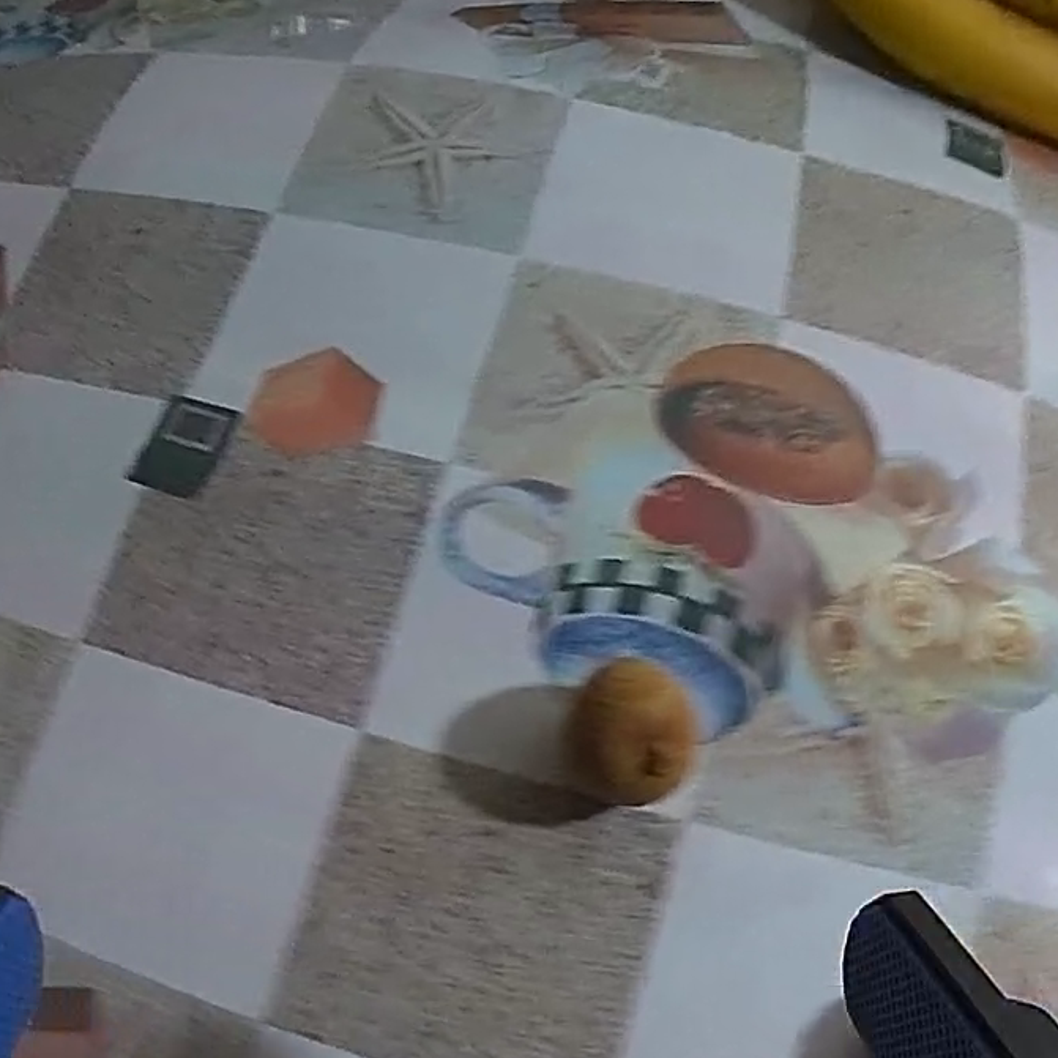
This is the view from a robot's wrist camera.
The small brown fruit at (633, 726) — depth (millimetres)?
About 164 millimetres.
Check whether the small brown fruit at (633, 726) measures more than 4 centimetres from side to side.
No.
